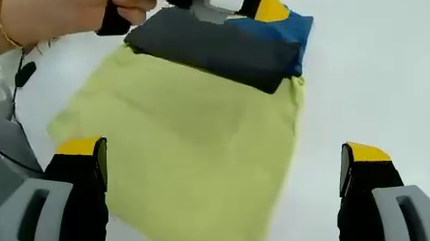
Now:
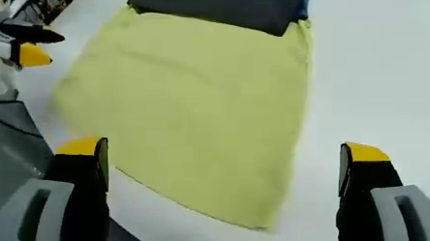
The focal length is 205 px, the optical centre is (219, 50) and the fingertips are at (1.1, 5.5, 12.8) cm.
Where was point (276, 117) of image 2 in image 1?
[258, 180]
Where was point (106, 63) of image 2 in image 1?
[101, 104]
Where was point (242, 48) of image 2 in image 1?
[233, 106]
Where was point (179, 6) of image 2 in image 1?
[175, 51]
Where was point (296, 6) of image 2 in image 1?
[291, 60]
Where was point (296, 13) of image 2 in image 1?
[291, 68]
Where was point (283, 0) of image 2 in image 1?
[279, 52]
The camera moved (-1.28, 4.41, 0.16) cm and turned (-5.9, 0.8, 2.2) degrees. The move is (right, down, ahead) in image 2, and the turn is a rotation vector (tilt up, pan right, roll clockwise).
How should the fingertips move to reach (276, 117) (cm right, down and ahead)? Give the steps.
Match in image 1: (258, 180)
Lens distortion: too large to triangulate
Depth by eye ≈ 18.0 cm
Right of the camera ≈ 5.4 cm
Down from the camera ≈ 6.3 cm
Offset = (right, down, depth) - fingertips = (5.4, 6.3, 18.0) - (1.1, 5.5, 12.8) = (4.3, 0.8, 5.2) cm
Between the fingers? no
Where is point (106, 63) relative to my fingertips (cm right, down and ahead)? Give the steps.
Match in image 1: (101, 104)
Lens distortion: too large to triangulate
Depth by eye ≈ 28.3 cm
Right of the camera ≈ -17.6 cm
Down from the camera ≈ 1.9 cm
Offset = (right, down, depth) - fingertips = (-17.6, 1.9, 28.3) - (1.1, 5.5, 12.8) = (-18.7, -3.6, 15.5) cm
Between the fingers? no
